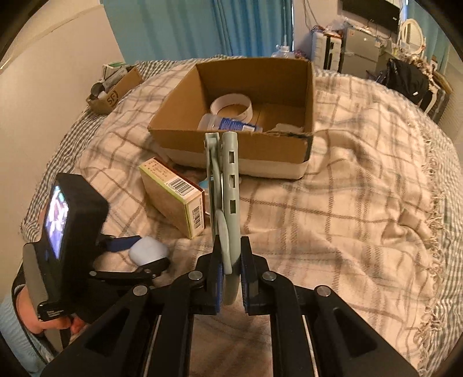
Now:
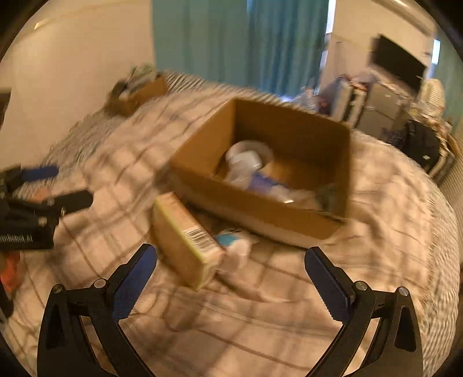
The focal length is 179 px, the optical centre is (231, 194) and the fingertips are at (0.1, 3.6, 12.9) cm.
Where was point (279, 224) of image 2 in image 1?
[253, 157]
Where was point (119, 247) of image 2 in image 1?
[123, 220]
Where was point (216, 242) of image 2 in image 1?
[196, 184]
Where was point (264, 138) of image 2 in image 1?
[233, 92]
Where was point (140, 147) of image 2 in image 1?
[124, 130]
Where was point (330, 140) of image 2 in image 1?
[294, 78]
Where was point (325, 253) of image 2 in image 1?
[310, 181]
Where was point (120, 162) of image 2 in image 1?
[110, 148]
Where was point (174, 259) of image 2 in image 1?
[170, 217]
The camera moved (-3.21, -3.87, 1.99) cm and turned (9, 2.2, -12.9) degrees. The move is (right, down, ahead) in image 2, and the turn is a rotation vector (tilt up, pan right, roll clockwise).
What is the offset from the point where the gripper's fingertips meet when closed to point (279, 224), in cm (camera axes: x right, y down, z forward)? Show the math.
Match in image 1: (253, 157)
Lens distortion: small
Corrected for the turn = (253, 157) rotated by (-9, -2.2, 12.9) degrees = (250, 190)
Parallax in y = 190 - 224 = -34 px
Pixels from centre = 190 - 194 = -4 px
Depth = (focal length * move down - pixels from centre * move ahead) / parallax = (179 * (-3.87) - (-4) * 1.99) / (-34) = (-692.73 - (-7.96)) / (-34) = -684.77 / (-34) = 20.1 cm
Right of the camera: about 5.6 cm
Down from the camera: about 3.5 cm
Offset = (right, down, depth) - fingertips = (5.6, 3.5, 20.1) - (0.1, 3.6, 12.9) = (5.5, -0.1, 7.2) cm
Between the fingers? no
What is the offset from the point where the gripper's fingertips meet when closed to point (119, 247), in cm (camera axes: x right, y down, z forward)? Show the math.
Match in image 1: (123, 220)
Lens distortion: too large to triangulate
Estimated depth: about 18.8 cm
Right of the camera: about -14.2 cm
Down from the camera: about 6.7 cm
Offset = (right, down, depth) - fingertips = (-14.2, 6.7, 18.8) - (0.1, 3.6, 12.9) = (-14.3, 3.1, 5.9) cm
Between the fingers? no
